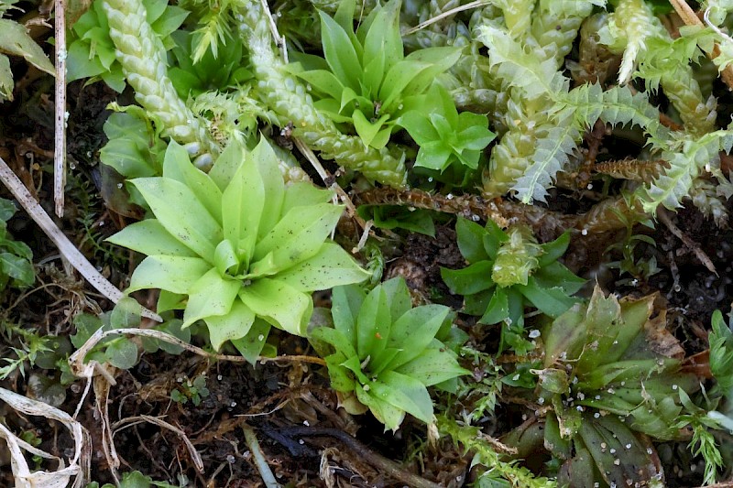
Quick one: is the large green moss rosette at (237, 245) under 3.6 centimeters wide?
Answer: yes
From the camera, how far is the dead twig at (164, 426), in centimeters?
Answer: 7.8 centimeters
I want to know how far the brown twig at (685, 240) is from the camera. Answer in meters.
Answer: 0.079 meters
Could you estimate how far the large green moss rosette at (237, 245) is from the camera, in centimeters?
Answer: 7.4 centimeters
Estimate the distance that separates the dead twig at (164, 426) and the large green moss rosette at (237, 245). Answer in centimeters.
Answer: 1.6 centimeters
